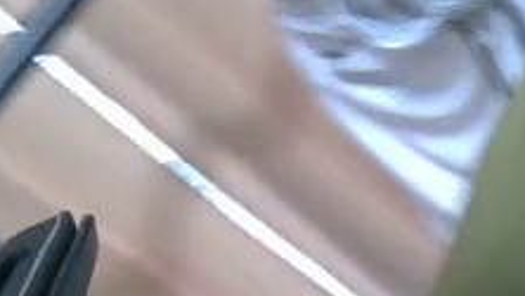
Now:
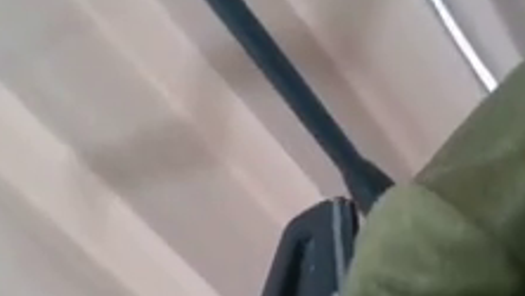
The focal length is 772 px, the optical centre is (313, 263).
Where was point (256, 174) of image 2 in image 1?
out of view
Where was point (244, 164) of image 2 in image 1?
out of view
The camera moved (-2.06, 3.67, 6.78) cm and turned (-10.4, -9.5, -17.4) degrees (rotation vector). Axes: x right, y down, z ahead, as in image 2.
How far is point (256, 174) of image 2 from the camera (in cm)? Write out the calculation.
Same point in image 1: out of view, so can't triangulate
Depth by eye: about 74.2 cm
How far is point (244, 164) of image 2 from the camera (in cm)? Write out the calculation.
Same point in image 1: out of view, so can't triangulate
Depth by eye: about 73.4 cm
